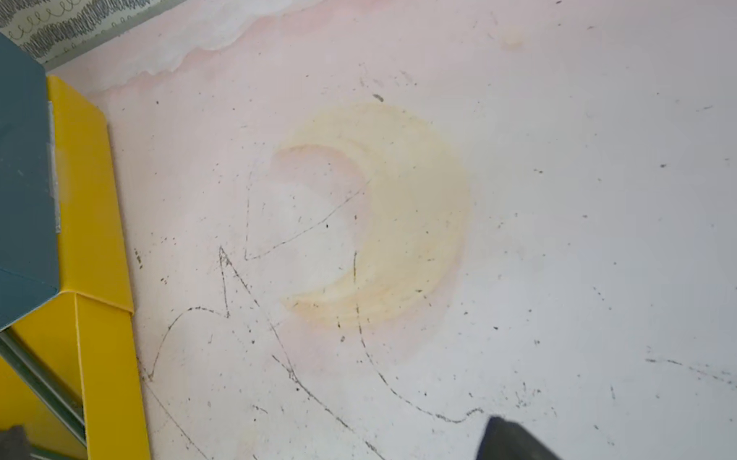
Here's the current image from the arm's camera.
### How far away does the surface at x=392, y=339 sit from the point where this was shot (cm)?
Close to 30 centimeters.

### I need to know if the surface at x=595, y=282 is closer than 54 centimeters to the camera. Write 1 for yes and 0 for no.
1

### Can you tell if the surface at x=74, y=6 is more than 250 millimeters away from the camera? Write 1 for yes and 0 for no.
1

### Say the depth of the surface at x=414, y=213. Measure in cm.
Estimated at 32 centimeters.

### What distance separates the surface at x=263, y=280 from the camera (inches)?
The depth is 13 inches.

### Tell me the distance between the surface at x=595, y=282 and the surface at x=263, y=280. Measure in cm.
Roughly 19 centimeters in a straight line.

